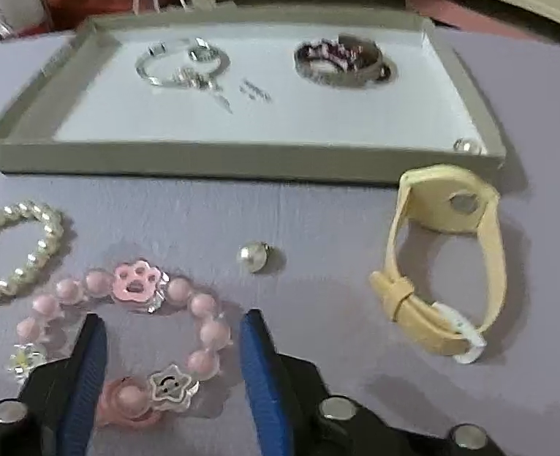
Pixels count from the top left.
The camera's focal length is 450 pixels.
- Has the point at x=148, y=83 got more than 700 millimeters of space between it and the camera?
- Nope
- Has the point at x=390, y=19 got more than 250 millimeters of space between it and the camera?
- Yep
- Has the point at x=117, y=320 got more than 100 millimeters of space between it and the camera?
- Yep
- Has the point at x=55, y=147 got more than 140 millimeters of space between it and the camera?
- Yep
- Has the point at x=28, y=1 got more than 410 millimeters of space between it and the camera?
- Yep
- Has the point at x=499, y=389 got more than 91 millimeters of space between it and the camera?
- Yep
